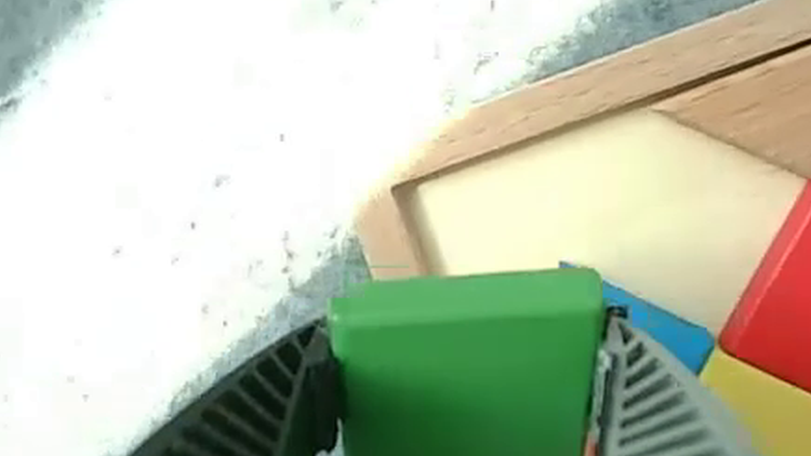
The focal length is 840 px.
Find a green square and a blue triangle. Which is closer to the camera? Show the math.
Green square: pixel (469, 371), depth: about 12.7 cm
Blue triangle: pixel (689, 339), depth: about 16.8 cm
Compare the depths: 12.7 < 16.8
Closer: green square
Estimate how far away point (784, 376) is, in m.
0.168
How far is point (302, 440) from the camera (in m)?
0.110
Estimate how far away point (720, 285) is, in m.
0.173
